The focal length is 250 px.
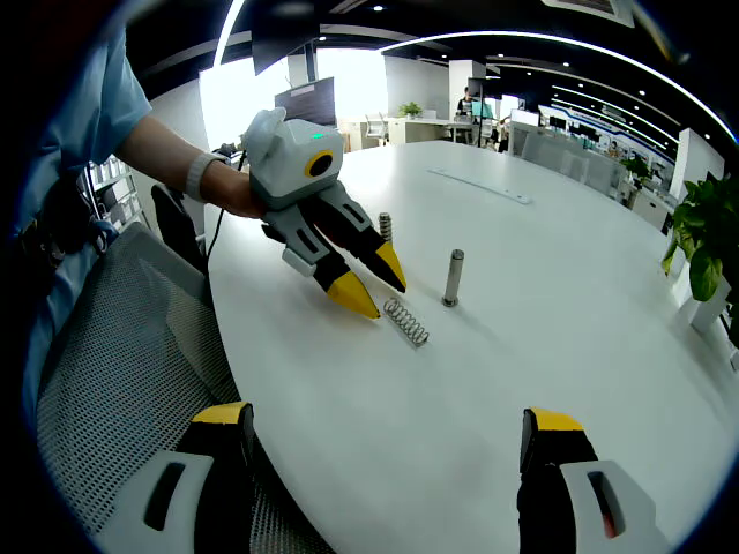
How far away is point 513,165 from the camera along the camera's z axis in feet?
2.376

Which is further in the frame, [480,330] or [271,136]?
[480,330]

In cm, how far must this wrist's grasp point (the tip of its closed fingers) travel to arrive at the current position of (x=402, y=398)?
4.9

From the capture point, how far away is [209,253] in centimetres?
34.4

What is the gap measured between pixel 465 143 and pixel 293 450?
4.280 metres

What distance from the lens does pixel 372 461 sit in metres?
0.135

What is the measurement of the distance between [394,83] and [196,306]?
16.230 ft

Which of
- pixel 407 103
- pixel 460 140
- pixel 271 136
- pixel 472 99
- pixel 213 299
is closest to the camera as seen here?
pixel 271 136

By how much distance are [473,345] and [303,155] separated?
0.206 metres

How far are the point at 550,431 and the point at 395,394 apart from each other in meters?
0.120

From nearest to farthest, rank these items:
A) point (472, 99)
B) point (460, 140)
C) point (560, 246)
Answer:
point (560, 246)
point (472, 99)
point (460, 140)

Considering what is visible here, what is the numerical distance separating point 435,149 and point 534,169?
1.371 feet

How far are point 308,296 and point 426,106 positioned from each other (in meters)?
5.124

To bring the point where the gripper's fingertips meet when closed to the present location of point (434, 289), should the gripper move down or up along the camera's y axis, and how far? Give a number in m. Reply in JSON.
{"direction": "up", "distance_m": 0.066}

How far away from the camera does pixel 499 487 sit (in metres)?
0.109

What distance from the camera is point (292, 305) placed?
0.818ft

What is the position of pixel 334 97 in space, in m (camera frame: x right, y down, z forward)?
(-0.185, -0.793, 0.748)

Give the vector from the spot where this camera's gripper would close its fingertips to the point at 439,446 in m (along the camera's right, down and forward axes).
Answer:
(0.036, 0.042, 0.014)

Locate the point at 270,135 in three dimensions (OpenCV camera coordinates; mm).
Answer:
(-81, -117, 141)

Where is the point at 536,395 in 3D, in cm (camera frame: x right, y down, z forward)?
(12.6, 8.2, 15.5)

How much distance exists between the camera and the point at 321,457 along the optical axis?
13.7 cm

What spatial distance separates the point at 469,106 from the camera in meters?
2.829

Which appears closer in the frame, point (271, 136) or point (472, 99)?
point (271, 136)

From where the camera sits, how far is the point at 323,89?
73.1 centimetres

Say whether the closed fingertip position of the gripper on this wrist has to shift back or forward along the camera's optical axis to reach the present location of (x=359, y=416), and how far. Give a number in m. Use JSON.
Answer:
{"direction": "forward", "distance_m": 0.035}

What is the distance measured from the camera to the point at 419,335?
20.4cm

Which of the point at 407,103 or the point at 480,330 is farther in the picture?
the point at 407,103
